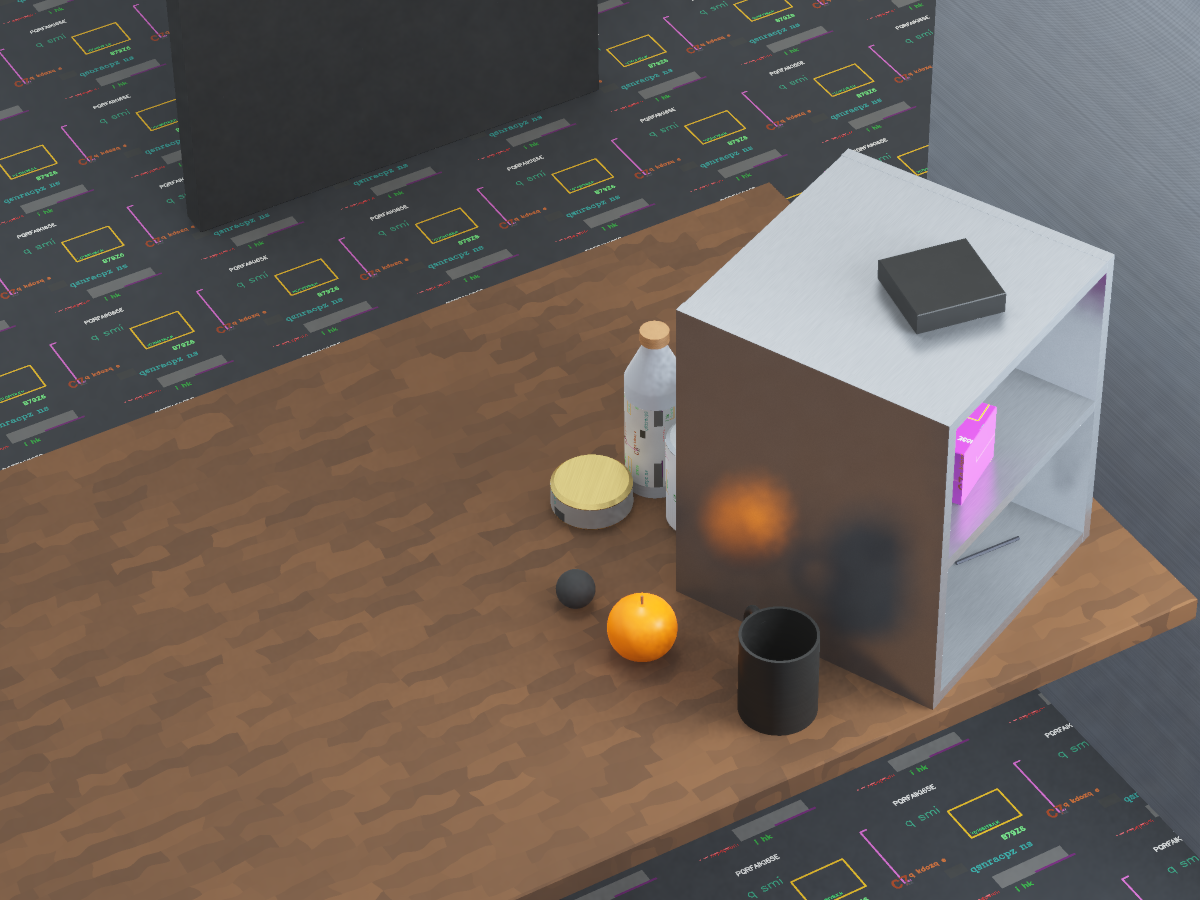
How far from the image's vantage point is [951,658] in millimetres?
4019

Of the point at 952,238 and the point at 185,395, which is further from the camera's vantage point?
the point at 185,395

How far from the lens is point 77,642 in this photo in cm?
407.0

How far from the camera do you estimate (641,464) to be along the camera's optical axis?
165.16 inches

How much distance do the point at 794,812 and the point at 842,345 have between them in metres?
1.13

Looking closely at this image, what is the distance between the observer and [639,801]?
12.783ft

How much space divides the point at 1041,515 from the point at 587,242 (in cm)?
158.9

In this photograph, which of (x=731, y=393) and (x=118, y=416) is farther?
(x=118, y=416)

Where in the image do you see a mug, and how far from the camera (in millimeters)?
(778, 670), 3902 millimeters

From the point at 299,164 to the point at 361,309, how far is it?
0.27 metres

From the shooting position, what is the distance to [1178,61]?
13.809 feet

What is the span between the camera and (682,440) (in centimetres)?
397.8

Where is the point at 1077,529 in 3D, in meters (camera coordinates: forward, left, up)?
(4.157, -0.485, -0.081)

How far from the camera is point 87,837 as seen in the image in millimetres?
3869

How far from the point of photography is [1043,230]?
396.0 cm

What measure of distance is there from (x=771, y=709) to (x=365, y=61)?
6.382 ft

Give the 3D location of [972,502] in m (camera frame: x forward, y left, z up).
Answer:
(3.929, -0.357, -0.050)
